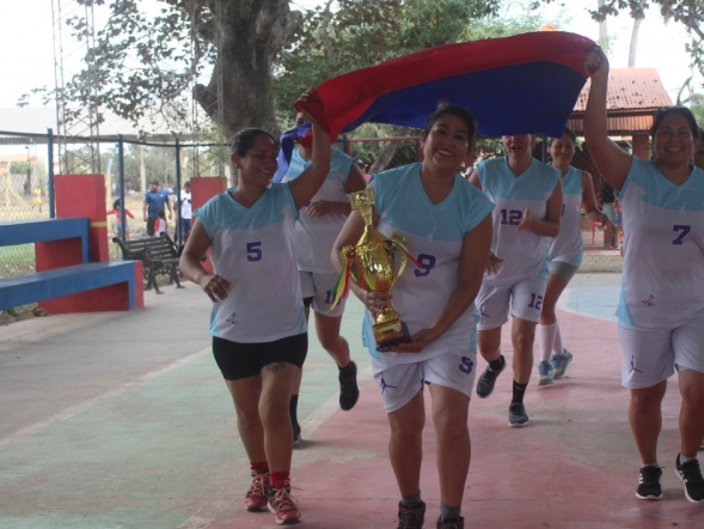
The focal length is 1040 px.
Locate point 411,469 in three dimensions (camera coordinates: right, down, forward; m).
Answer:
(0.25, 0.86, 4.37)

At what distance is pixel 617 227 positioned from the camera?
21.8 metres

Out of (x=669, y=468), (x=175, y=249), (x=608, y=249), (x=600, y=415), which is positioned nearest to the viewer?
(x=669, y=468)

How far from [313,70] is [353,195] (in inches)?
782

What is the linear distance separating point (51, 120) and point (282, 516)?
4894cm

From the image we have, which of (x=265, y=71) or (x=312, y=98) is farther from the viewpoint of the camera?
(x=265, y=71)

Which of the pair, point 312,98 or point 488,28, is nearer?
point 312,98

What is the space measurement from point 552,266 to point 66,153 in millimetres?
10217

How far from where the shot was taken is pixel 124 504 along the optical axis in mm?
5244

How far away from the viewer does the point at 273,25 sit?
18610 millimetres

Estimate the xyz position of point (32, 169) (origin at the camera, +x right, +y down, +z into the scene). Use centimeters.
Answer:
(-580, -173, 1971)

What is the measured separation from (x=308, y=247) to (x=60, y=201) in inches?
343

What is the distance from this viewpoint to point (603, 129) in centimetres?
454

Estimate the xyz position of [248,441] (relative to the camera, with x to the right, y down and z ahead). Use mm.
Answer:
(-497, 848, 5058)

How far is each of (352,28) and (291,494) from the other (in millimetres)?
16559

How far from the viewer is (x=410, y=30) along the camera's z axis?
2311 centimetres

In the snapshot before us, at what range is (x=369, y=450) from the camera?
6.17 meters

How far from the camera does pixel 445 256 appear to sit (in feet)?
14.0

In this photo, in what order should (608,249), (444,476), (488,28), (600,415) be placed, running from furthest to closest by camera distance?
(488,28) → (608,249) → (600,415) → (444,476)

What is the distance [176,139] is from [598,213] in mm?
12783

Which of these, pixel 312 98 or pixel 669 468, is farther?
pixel 669 468

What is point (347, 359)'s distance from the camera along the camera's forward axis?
6.91 meters

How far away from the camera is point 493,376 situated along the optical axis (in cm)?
730
